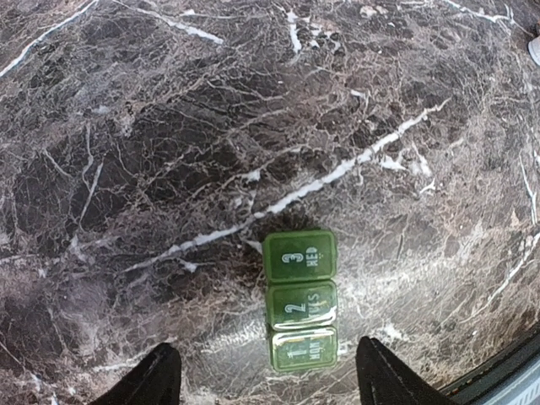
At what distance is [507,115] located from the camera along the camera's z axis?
0.196 metres

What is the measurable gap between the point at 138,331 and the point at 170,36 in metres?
0.215

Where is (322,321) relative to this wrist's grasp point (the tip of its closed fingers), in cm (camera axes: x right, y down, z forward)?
(3.3, 1.6, 6.7)

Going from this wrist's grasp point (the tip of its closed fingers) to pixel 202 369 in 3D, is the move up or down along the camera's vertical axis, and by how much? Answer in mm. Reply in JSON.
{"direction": "down", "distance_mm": 63}

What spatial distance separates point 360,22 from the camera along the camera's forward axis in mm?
191

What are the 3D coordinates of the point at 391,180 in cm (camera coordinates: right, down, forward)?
(9.0, -1.6, 18.8)

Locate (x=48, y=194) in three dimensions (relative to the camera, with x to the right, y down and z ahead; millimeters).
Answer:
(-162, -7, 177)

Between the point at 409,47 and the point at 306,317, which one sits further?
the point at 409,47

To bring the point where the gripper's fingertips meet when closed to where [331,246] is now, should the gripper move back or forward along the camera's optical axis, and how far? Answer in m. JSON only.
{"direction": "forward", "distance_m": 0.067}

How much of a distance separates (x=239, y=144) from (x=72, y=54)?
165 mm

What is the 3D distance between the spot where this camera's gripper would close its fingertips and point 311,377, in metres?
0.119

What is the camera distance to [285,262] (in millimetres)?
159

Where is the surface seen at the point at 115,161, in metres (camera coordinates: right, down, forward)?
(-0.102, -0.029, 0.180)

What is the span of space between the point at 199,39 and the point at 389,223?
0.189m

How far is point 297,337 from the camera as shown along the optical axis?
0.158 meters

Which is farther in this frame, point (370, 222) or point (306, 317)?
point (370, 222)

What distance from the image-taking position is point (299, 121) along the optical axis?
187 millimetres

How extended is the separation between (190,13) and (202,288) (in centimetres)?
20.3

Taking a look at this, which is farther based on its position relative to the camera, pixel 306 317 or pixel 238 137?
pixel 238 137

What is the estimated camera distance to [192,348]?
17.9cm

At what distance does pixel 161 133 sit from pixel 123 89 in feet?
0.158

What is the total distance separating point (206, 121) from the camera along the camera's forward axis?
0.184 metres

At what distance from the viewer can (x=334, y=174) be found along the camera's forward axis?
18.7 centimetres

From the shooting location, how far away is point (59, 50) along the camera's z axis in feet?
0.590

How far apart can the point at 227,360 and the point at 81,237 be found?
0.134 meters
